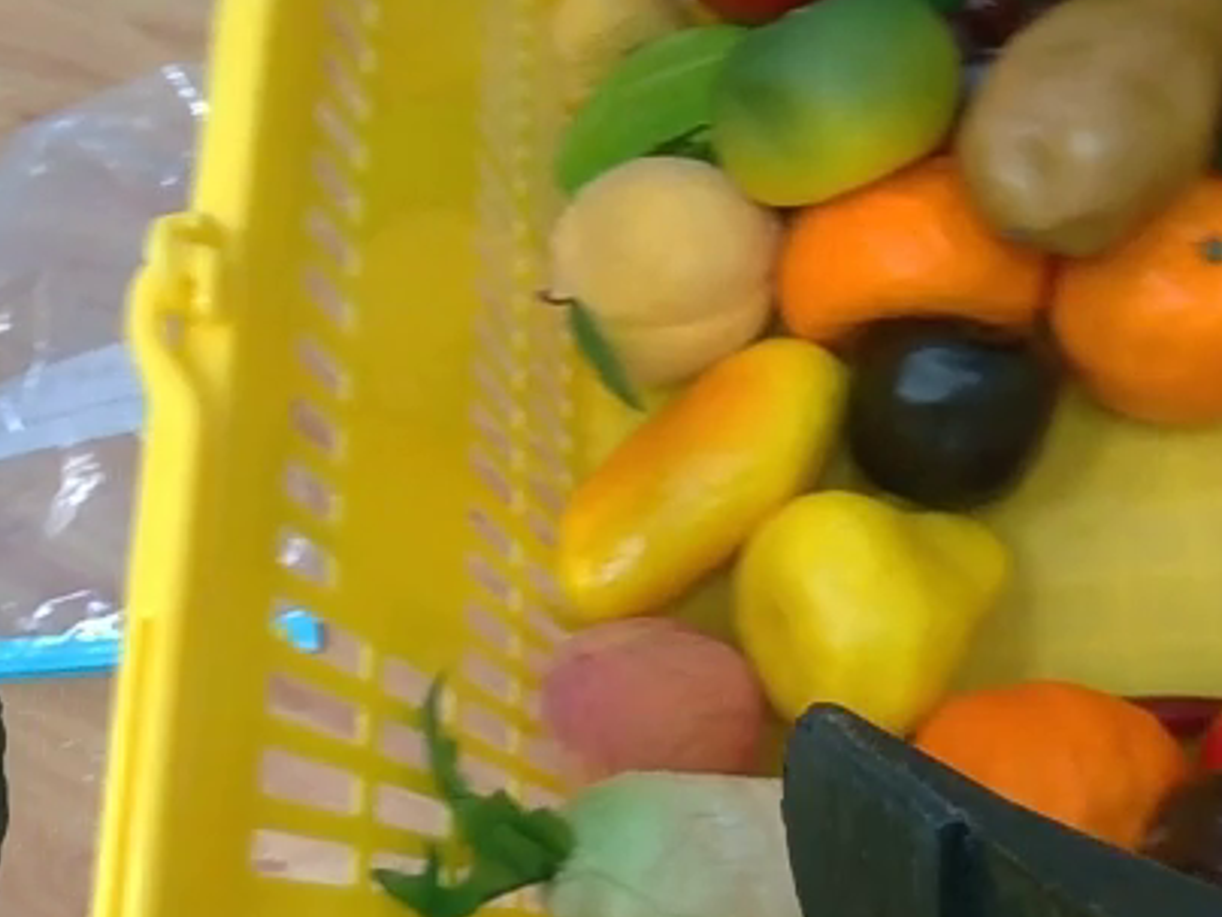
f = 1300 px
- For a two-finger grasp, how wide is the green fruit at pixel (836, 92)? (Unit: cm) Answer in JSON.
- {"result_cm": 7.3}
- Which is more close to camera, the green fruit at pixel (836, 92) or the white printed label at pixel (68, 404)? Answer in JSON.
- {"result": "green fruit"}
